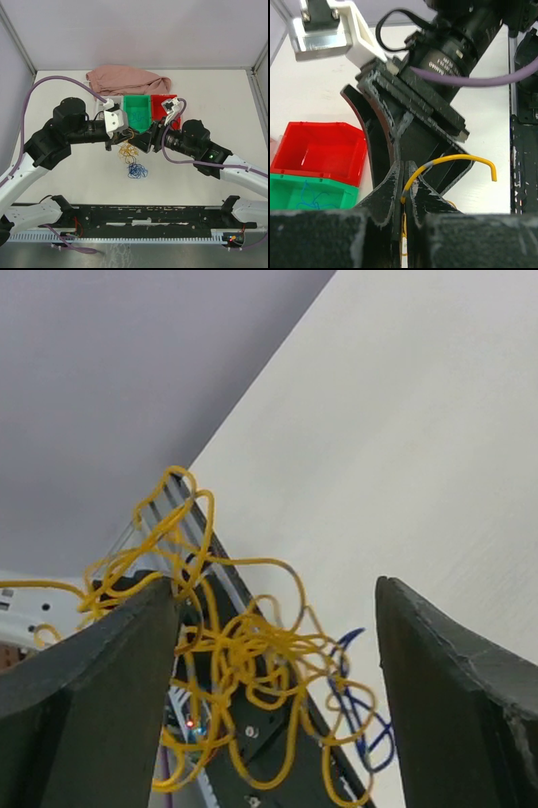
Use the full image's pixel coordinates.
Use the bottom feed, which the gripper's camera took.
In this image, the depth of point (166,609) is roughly 5.3 inches.
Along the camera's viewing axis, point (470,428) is 18.0 inches out.
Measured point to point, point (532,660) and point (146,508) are 21.7 inches apart.
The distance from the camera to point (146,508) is 31.0 inches.
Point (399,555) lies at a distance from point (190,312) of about 15.9 inches.
